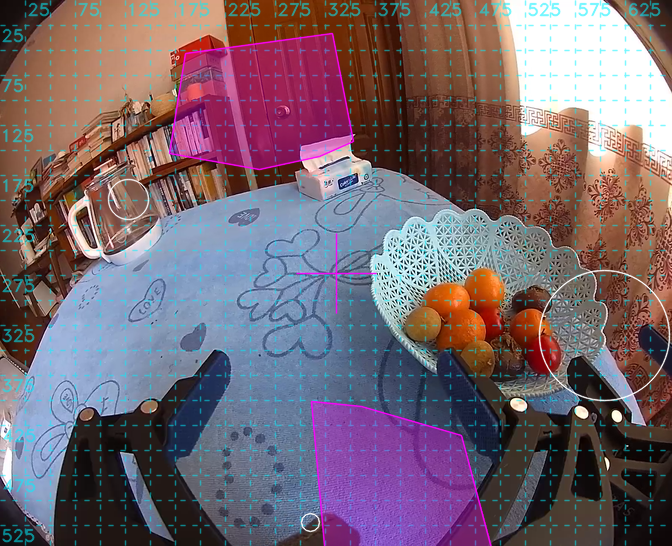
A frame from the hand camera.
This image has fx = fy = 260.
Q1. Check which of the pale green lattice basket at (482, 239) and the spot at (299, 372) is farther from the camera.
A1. pale green lattice basket at (482, 239)

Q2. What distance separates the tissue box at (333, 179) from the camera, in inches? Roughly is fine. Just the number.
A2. 18

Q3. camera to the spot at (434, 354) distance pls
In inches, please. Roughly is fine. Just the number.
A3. 7

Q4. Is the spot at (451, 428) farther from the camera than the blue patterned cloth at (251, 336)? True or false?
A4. False

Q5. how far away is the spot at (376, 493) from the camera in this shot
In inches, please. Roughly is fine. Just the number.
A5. 4

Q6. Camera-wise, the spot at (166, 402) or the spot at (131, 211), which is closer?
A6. spot at (166, 402)

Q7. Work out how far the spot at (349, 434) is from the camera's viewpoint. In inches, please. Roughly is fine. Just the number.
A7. 6

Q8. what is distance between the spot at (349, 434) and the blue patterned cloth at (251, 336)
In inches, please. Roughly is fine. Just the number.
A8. 5

